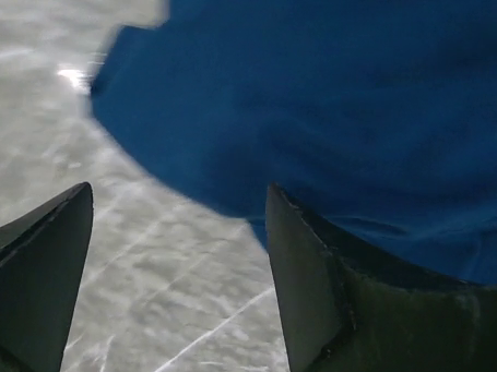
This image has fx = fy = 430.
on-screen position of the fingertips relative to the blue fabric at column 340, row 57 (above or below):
below
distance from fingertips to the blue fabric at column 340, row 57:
78 millimeters
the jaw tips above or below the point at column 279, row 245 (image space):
above
